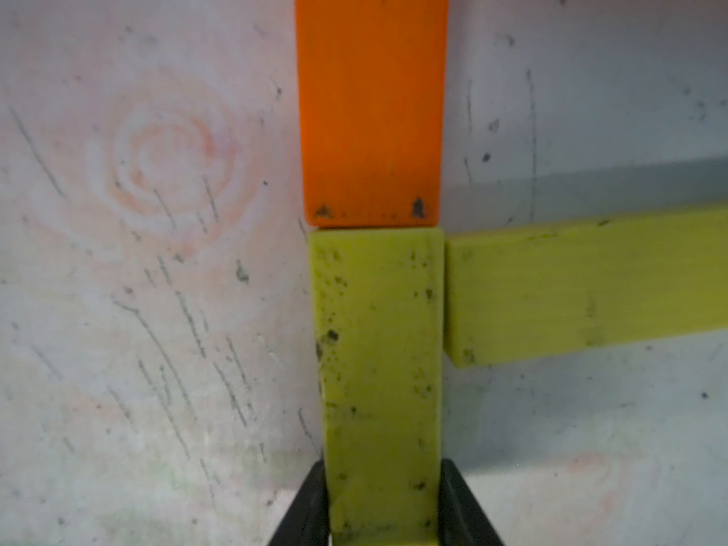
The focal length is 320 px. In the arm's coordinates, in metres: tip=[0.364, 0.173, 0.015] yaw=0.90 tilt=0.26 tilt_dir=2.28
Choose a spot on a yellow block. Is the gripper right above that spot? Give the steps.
Yellow block: at (391, 492)
Going straight down, the gripper lands at: (377, 473)
Gap right in the picture ≈ 0.003 m
Gap up in the picture ≈ 0.007 m (measured in the arm's xy plane; from this camera angle, the point appears below the landing spot)
Picture right, in the arm's axes = (cos(yaw), sin(yaw)) = (cos(0.90), sin(0.90)) = (0.622, 0.783)
Picture up, in the arm's axes = (-sin(yaw), cos(yaw)) = (-0.783, 0.622)
Move = gap right * picture right + gap up * picture up = 0.003 * (0.622, 0.783) + 0.007 * (-0.783, 0.622) = (-0.004, 0.007) m
Target = tip + move = (0.364, 0.173) + (-0.004, 0.007) = (0.360, 0.180) m
Length of the move = sqrt((-0.004)^2 + 0.007^2) = 0.008 m
Lined up (within 0.02 m)? 0.008 < 0.02, so yes
